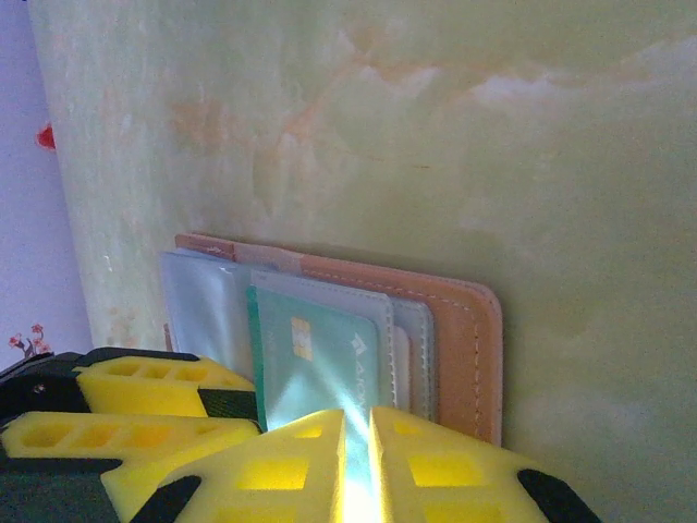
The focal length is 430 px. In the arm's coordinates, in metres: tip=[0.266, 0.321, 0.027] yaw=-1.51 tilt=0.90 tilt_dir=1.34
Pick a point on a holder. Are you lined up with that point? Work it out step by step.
Holder: pixel (457, 339)
Where the gripper would land, going straight down: (372, 421)
Gap right in the image ≈ 0.017 m
Gap up in the image ≈ 0.023 m
Image right, in the arm's axes = (cos(yaw), sin(yaw)) = (cos(-1.51), sin(-1.51)) = (0.061, -0.998)
Image up, in the arm's axes = (-sin(yaw), cos(yaw)) = (0.998, 0.061)
Move = gap right * image right + gap up * image up = 0.017 * (0.061, -0.998) + 0.023 * (0.998, 0.061) = (0.024, -0.016) m
Target = tip + move = (0.266, 0.321) + (0.024, -0.016) = (0.290, 0.305) m
Length of the move = sqrt(0.024^2 + (-0.016)^2) = 0.029 m
Lined up (within 0.02 m)? 0.029 >= 0.02, so no
